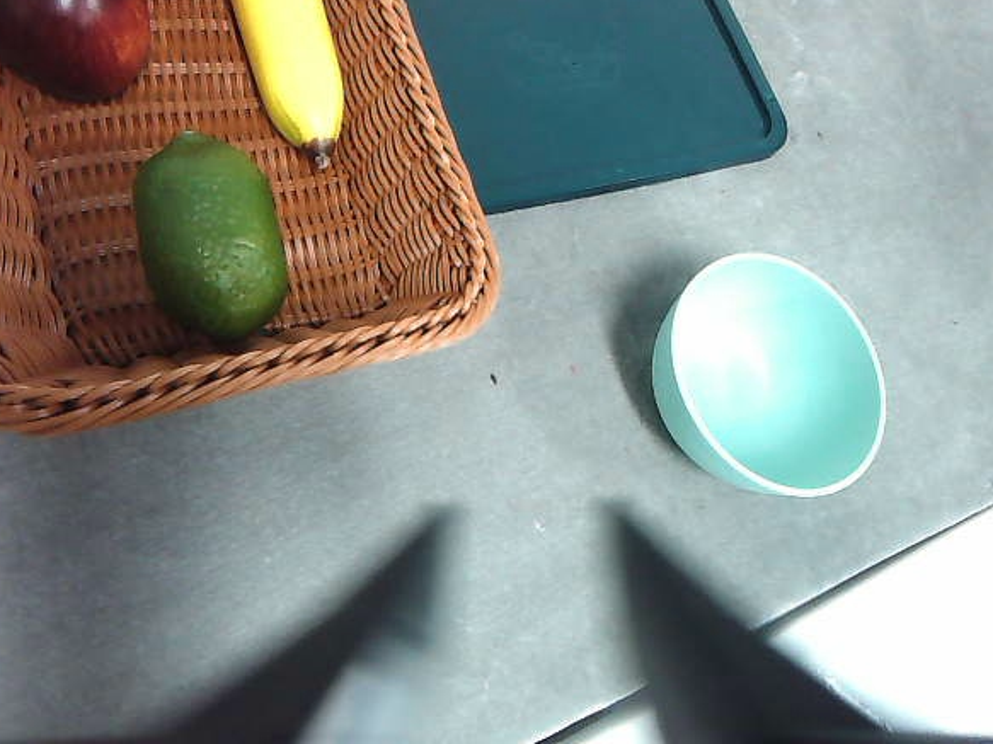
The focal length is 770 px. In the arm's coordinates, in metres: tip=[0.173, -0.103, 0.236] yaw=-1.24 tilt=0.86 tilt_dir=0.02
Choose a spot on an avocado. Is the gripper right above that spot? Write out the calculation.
Avocado: pixel (212, 234)
Going straight down, the gripper lands at: (356, 634)
Gap right in the image ≈ -0.073 m
Gap up in the image ≈ 0.131 m
Image right, in the arm's axes = (cos(yaw), sin(yaw)) = (cos(-1.24), sin(-1.24)) = (0.325, -0.946)
Image up, in the arm's axes = (-sin(yaw), cos(yaw)) = (0.946, 0.325)
Move = gap right × image right + gap up × image up = -0.073 × (0.325, -0.946) + 0.131 × (0.946, 0.325) = (0.100, 0.112) m
Goal = tip + move = (0.173, -0.103) + (0.100, 0.112) = (0.273, 0.009) m
Length of the move = √(0.100² + 0.112²) = 0.150 m
Lined up (within 0.02 m)? 0.150 ≥ 0.02, so no
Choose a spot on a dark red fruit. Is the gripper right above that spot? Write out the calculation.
Dark red fruit: pixel (60, 21)
Going straight down, the gripper lands at: (356, 634)
Gap right in the image ≈ -0.137 m
Gap up in the image ≈ 0.207 m
Image right, in the arm's axes = (cos(yaw), sin(yaw)) = (cos(-1.24), sin(-1.24)) = (0.325, -0.946)
Image up, in the arm's axes = (-sin(yaw), cos(yaw)) = (0.946, 0.325)
Move = gap right × image right + gap up × image up = -0.137 × (0.325, -0.946) + 0.207 × (0.946, 0.325) = (0.151, 0.197) m
Goal = tip + move = (0.173, -0.103) + (0.151, 0.197) = (0.324, 0.094) m
Length of the move = √(0.151² + 0.197²) = 0.248 m
Lined up (within 0.02 m)? 0.248 ≥ 0.02, so no
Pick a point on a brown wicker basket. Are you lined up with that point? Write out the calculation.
Brown wicker basket: pixel (433, 183)
Going straight down, the gripper lands at: (356, 634)
Gap right in the image ≈ 0.009 m
Gap up in the image ≈ 0.176 m
Image right, in the arm's axes = (cos(yaw), sin(yaw)) = (cos(-1.24), sin(-1.24)) = (0.325, -0.946)
Image up, in the arm's axes = (-sin(yaw), cos(yaw)) = (0.946, 0.325)
Move = gap right × image right + gap up × image up = 0.009 × (0.325, -0.946) + 0.176 × (0.946, 0.325) = (0.169, 0.049) m
Goal = tip + move = (0.173, -0.103) + (0.169, 0.049) = (0.342, -0.054) m
Length of the move = √(0.169² + 0.049²) = 0.176 m
Lined up (within 0.02 m)? 0.176 ≥ 0.02, so no
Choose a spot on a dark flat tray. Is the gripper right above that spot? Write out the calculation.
Dark flat tray: pixel (576, 72)
Going straight down, the gripper lands at: (356, 634)
Gap right in the image ≈ 0.098 m
Gap up in the image ≈ 0.307 m
Image right, in the arm's axes = (cos(yaw), sin(yaw)) = (cos(-1.24), sin(-1.24)) = (0.325, -0.946)
Image up, in the arm's axes = (-sin(yaw), cos(yaw)) = (0.946, 0.325)
Move = gap right × image right + gap up × image up = 0.098 × (0.325, -0.946) + 0.307 × (0.946, 0.325) = (0.322, 0.007) m
Goal = tip + move = (0.173, -0.103) + (0.322, 0.007) = (0.495, -0.096) m
Length of the move = √(0.322² + 0.007²) = 0.322 m
Lined up (within 0.02 m)? 0.322 ≥ 0.02, so no
